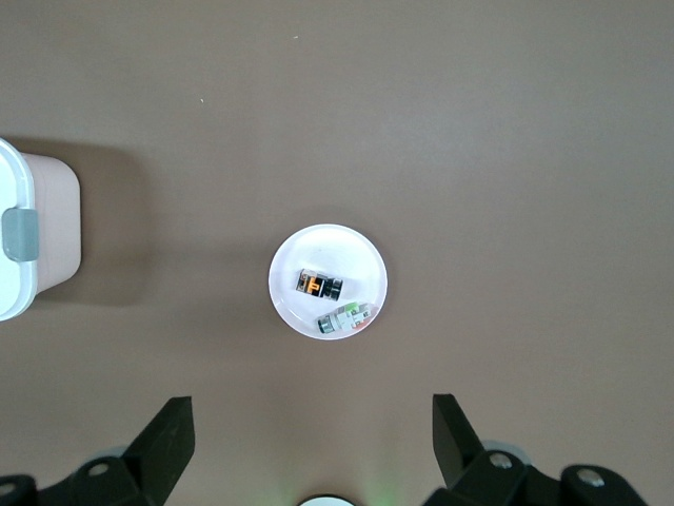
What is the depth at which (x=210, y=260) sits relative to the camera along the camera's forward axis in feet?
2.141

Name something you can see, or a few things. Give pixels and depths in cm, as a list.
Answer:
- switch (319, 284): 62.0 cm

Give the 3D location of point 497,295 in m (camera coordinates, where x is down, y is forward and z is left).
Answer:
(0.065, 0.644, -0.251)

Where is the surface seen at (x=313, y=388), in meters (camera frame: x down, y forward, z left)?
(0.224, 0.683, 0.043)

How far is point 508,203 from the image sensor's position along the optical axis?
61.9 cm

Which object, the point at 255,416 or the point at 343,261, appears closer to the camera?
the point at 343,261

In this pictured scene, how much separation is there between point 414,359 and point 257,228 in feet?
1.087

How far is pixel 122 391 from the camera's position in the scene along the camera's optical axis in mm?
696

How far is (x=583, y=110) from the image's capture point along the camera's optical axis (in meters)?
0.592

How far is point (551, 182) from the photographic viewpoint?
2.006 ft

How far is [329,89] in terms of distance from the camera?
60.1 cm

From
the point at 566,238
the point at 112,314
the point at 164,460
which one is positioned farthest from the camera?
the point at 112,314

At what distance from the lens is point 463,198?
24.43 inches

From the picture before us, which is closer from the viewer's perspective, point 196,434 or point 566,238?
point 566,238

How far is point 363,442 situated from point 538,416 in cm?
29.6

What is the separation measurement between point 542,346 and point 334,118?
489 millimetres

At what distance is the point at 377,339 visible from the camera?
2.178ft

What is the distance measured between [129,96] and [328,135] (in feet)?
1.011
